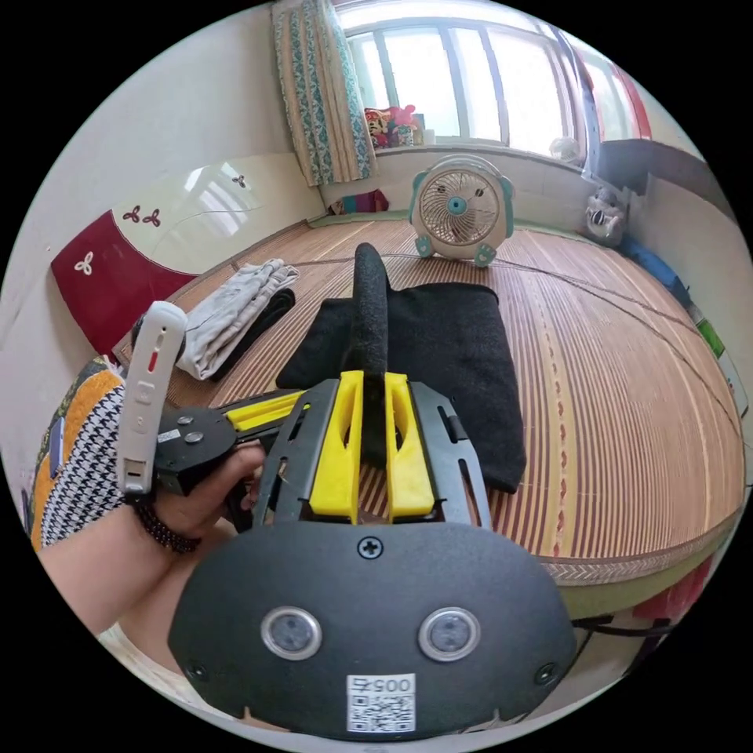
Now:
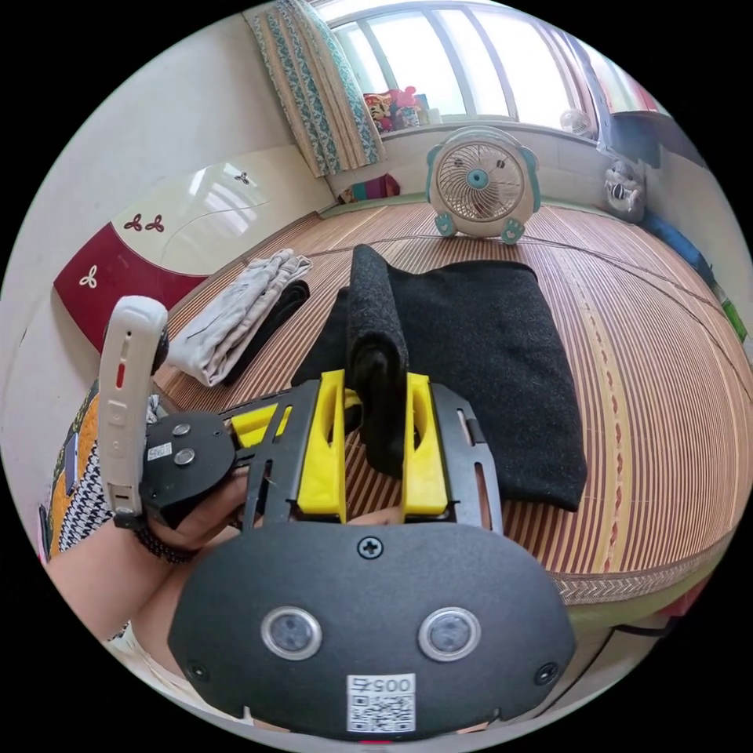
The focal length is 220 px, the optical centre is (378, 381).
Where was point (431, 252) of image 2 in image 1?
[409, 270]
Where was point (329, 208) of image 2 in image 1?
[319, 218]
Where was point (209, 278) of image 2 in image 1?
[199, 277]
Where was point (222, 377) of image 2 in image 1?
[211, 373]
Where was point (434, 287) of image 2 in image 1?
[406, 304]
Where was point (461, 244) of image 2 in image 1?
[437, 265]
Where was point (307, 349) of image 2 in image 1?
[291, 352]
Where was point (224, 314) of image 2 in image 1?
[217, 315]
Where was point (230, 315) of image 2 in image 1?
[223, 316]
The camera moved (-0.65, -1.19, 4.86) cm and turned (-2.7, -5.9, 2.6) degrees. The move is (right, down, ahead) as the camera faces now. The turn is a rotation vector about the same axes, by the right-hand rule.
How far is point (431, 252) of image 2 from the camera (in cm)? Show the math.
In image 1: (409, 270)
Lens distortion: too large to triangulate
Depth by eye ≈ 47.8 cm
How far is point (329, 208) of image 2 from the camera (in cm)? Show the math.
In image 1: (319, 218)
Lens distortion: too large to triangulate
Depth by eye ≈ 134.7 cm
